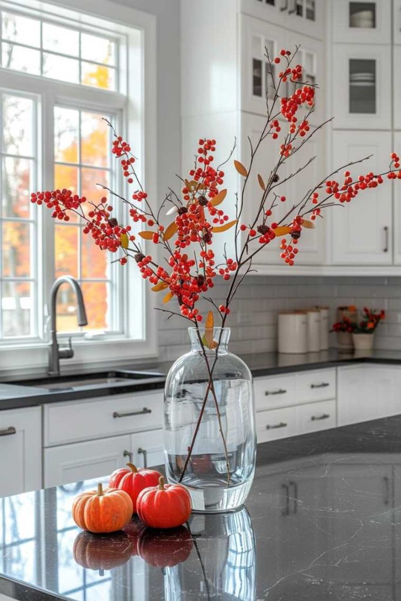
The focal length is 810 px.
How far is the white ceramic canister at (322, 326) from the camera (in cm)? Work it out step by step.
Opposite edges: (322, 307), (325, 350)
Physical span ≈ 27.0 cm
Span in the image = √((325 - 322)² + (350 - 307)²) = 43 px
Depth = focal length · physical span / span in the image = 810 · 27.0 / 43 = 508.6 cm
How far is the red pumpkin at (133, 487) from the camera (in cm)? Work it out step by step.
Opposite edges: (161, 475), (133, 510)
Physical span ≈ 7.7 cm
Span in the image = √((161 - 133)² + (510 - 475)²) = 45 px
Depth = focal length · physical span / span in the image = 810 · 7.7 / 45 = 138.6 cm
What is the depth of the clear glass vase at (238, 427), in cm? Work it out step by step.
Opposite edges: (215, 327), (215, 512)
Physical span ≈ 30.6 cm
Span in the image = 512 - 327 = 185 px
Depth = focal length · physical span / span in the image = 810 · 30.6 / 185 = 134.0 cm
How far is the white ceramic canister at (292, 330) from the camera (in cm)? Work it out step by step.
Opposite edges: (292, 312), (292, 354)
Physical span ≈ 25.2 cm
Span in the image = 354 - 312 = 42 px
Depth = focal length · physical span / span in the image = 810 · 25.2 / 42 = 486.0 cm
